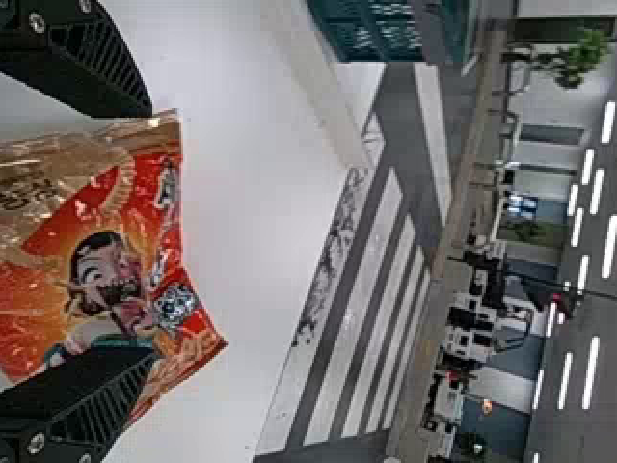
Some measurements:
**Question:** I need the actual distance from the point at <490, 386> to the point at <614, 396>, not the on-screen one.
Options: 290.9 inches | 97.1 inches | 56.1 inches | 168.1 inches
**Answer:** 290.9 inches

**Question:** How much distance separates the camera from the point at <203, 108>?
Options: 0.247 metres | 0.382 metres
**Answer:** 0.382 metres

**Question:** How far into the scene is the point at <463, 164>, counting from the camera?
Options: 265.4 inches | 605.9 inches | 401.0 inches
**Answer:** 265.4 inches

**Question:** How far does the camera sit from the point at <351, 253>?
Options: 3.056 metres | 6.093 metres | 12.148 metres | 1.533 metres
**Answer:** 3.056 metres

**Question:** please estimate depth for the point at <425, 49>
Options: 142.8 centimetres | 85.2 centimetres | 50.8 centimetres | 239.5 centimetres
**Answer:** 50.8 centimetres

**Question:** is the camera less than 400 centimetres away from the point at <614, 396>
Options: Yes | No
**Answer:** No

